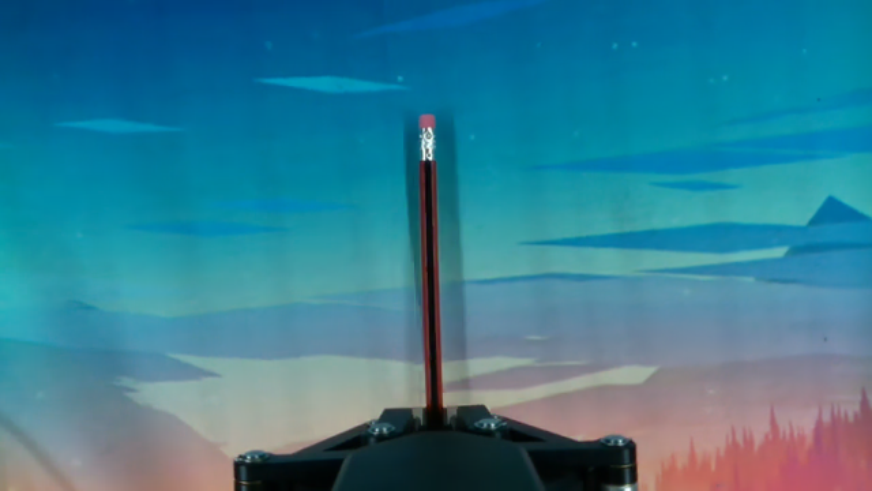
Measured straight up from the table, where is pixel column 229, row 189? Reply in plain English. Pixel column 229, row 189 is 0.0cm above the table.
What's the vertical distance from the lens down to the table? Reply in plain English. The lens's height over the table is 28.1cm.
